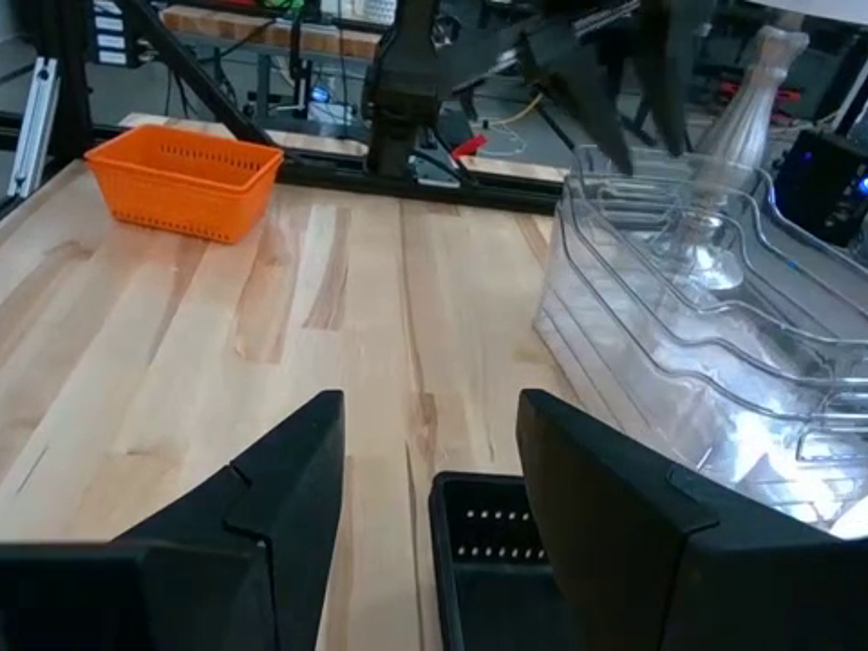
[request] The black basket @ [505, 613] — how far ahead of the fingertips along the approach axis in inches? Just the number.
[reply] 4.5
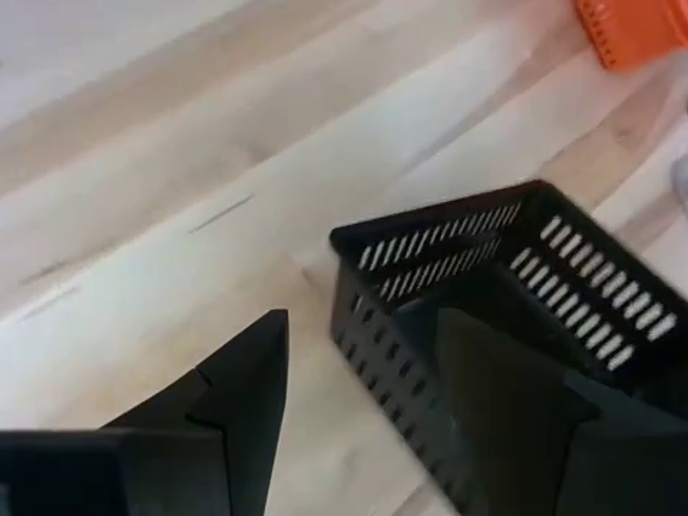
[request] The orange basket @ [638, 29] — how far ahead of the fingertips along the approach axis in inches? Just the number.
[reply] 9.0
